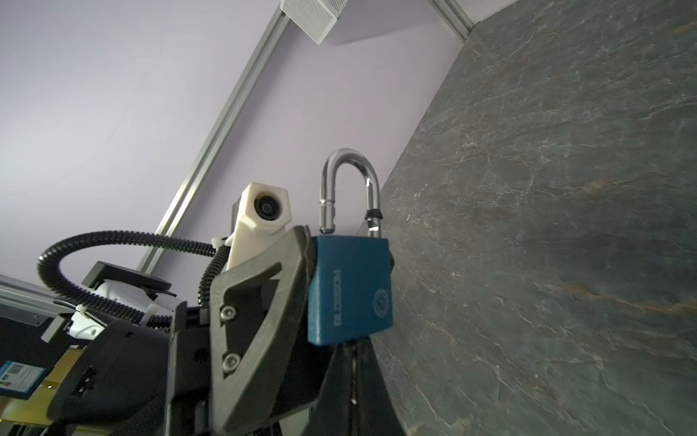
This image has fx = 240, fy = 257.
From the viewpoint of this photo, the thin metal key at pixel (354, 373) is 73 mm away.
From the blue padlock at pixel (350, 291) to the thin metal key at pixel (354, 373) it is 24 mm.
The image puts the blue padlock at pixel (350, 291) at a depth of 89 mm.
Of the spot at pixel (206, 418) and the spot at pixel (156, 109), nearest the camera position is the spot at pixel (206, 418).
Of the spot at pixel (396, 178) and the spot at pixel (638, 200), the camera is farther from the spot at pixel (396, 178).
In camera coordinates, the spot at pixel (484, 231) has a depth of 326 mm.
